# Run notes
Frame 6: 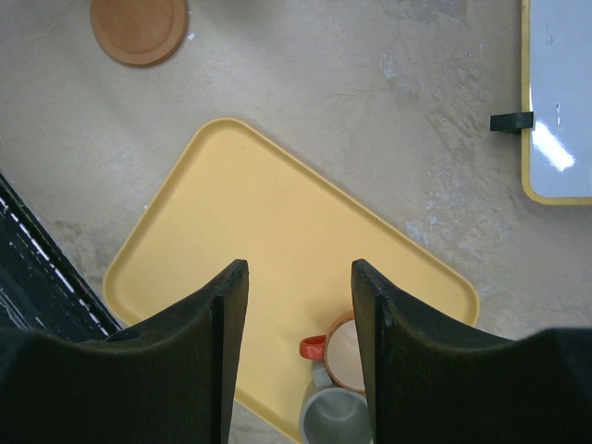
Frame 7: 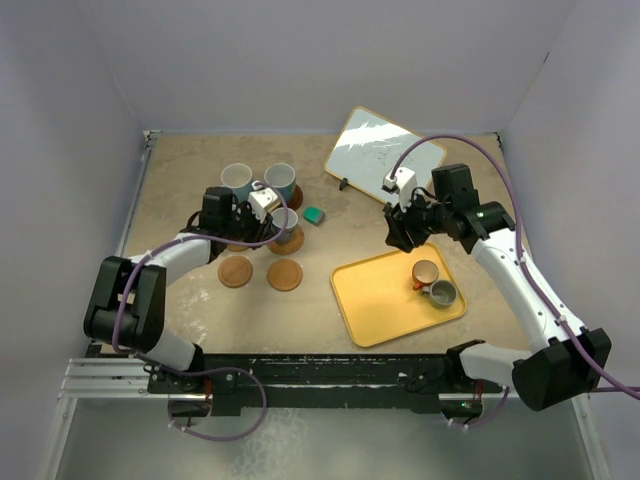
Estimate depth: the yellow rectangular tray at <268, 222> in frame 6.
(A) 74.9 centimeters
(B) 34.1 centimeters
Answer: (B) 34.1 centimeters
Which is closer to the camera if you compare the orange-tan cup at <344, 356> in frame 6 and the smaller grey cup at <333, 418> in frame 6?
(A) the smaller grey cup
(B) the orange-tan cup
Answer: (B) the orange-tan cup
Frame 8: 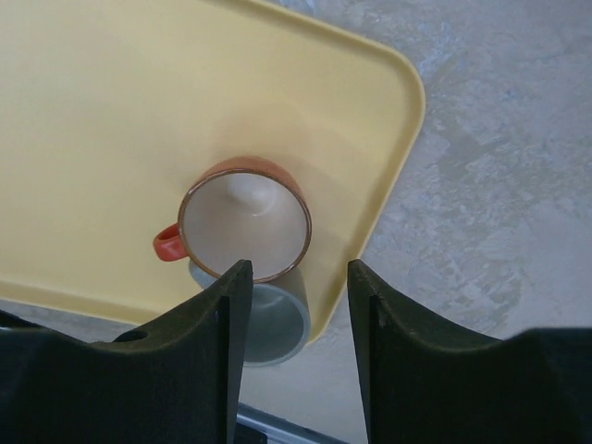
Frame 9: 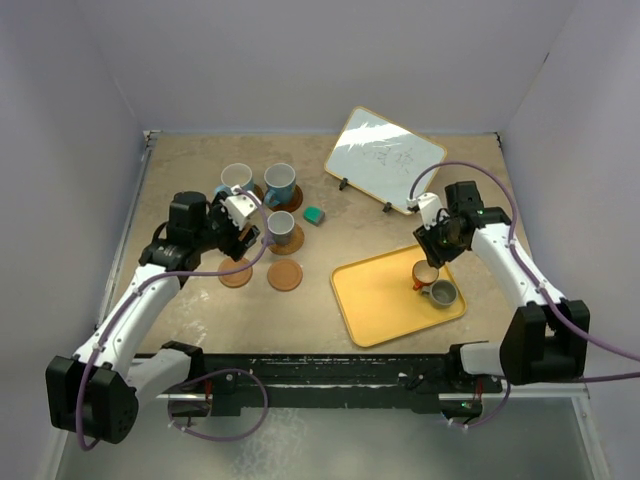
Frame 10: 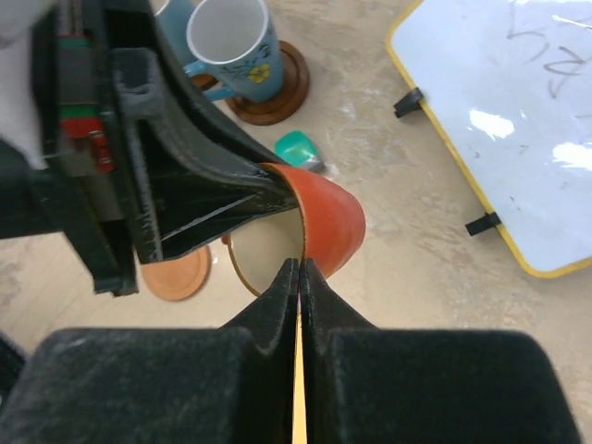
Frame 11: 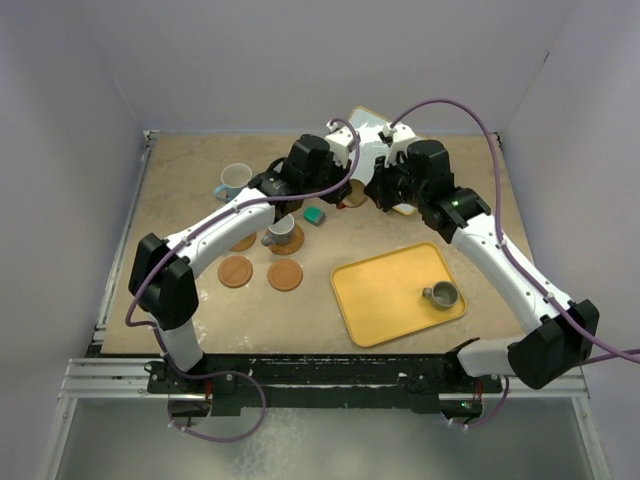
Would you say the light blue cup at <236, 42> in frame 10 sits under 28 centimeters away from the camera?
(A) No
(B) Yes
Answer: (A) No
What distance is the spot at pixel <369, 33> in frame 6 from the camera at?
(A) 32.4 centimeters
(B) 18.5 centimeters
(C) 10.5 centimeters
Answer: (A) 32.4 centimeters
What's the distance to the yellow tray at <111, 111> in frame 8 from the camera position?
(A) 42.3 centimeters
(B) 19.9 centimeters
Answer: (B) 19.9 centimeters
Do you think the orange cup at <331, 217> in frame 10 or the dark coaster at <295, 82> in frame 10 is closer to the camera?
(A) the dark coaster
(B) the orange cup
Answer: (B) the orange cup
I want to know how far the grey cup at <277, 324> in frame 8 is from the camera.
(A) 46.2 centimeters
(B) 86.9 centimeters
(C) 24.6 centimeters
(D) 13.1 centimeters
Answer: (C) 24.6 centimeters
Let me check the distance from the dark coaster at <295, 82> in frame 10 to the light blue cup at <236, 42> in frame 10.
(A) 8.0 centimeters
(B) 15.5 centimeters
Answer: (A) 8.0 centimeters
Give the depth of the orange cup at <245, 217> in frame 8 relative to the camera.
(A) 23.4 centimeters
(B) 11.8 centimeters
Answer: (A) 23.4 centimeters
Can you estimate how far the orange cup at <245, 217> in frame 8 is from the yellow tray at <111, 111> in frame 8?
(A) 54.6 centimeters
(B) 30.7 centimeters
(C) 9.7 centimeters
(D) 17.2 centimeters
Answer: (C) 9.7 centimeters
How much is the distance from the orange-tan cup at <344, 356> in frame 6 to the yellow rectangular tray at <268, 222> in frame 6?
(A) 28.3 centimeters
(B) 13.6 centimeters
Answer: (B) 13.6 centimeters
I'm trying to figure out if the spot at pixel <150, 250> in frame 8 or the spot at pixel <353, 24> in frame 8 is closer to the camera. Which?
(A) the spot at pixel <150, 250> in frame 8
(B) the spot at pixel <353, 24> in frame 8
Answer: (B) the spot at pixel <353, 24> in frame 8
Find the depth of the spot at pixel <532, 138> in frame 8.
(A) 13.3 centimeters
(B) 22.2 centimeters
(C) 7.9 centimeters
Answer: (B) 22.2 centimeters
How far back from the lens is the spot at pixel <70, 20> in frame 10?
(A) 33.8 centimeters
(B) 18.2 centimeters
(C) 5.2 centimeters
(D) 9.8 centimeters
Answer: (D) 9.8 centimeters
